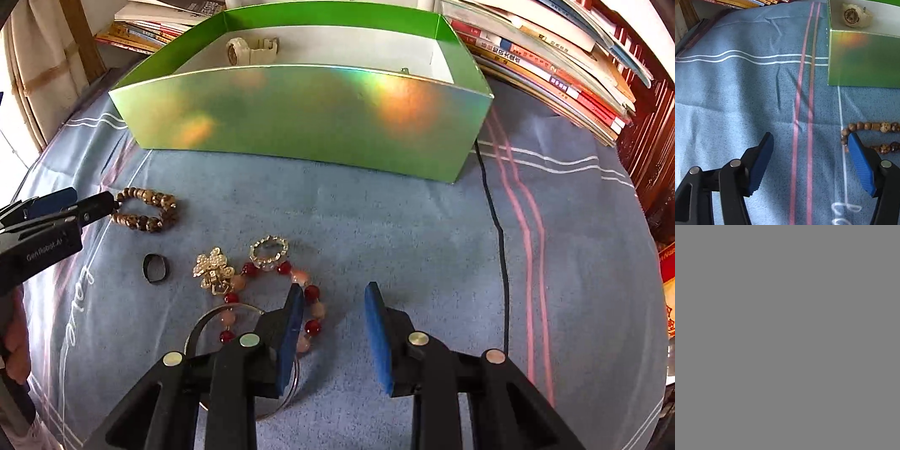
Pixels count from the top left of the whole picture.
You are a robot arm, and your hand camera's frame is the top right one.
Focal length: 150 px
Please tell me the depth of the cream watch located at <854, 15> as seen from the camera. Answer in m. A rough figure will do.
0.19 metres.
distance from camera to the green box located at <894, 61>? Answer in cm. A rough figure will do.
11 centimetres.
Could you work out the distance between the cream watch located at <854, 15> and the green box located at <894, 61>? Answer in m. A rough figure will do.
0.14 metres.
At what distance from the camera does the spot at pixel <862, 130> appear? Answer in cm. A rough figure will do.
13 centimetres.
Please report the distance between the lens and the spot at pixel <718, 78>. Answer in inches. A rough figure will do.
8 inches.
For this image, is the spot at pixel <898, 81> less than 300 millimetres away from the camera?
Yes.
